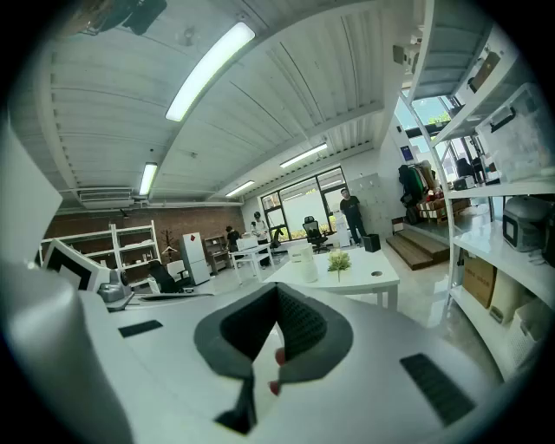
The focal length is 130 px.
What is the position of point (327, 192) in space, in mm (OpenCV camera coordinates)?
(1697, -943, 4237)

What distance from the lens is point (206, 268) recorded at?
349.7cm

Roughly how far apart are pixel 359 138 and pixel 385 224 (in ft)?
8.11

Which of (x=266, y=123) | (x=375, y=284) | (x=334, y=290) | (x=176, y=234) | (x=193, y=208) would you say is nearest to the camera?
(x=375, y=284)

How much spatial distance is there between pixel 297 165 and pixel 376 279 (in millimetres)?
4136

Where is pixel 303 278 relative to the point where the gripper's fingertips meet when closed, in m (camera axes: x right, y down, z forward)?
(0.158, 0.286, 0.597)

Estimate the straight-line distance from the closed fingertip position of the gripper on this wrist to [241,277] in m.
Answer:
3.62

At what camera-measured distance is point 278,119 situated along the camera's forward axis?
1925 millimetres

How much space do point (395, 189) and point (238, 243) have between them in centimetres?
442.6

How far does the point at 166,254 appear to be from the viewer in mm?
2922

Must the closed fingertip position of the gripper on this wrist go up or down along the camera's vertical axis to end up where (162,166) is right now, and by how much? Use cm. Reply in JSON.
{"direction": "up", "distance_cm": 101.5}

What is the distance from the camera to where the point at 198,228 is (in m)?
4.12

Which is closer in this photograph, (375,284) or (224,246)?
(375,284)

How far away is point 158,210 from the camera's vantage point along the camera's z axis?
10.175 ft

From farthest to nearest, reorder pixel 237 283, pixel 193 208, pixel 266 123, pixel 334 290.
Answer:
pixel 193 208 → pixel 237 283 → pixel 266 123 → pixel 334 290

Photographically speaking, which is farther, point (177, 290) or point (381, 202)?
point (381, 202)

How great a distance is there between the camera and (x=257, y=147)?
2623 mm

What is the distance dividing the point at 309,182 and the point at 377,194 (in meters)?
2.29

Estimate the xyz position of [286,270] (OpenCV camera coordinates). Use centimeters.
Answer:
(7.2, 39.8, 99.2)

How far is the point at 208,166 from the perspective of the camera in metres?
2.73

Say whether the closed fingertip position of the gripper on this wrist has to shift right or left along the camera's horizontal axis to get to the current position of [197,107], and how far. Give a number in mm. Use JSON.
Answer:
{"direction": "left", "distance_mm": 939}

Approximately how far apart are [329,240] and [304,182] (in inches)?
87.27

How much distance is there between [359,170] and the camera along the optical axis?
3506 millimetres

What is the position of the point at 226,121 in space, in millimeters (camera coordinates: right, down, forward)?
(-789, -1525, 1679)

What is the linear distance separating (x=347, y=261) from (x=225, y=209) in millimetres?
5292

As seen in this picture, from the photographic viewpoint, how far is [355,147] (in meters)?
3.40
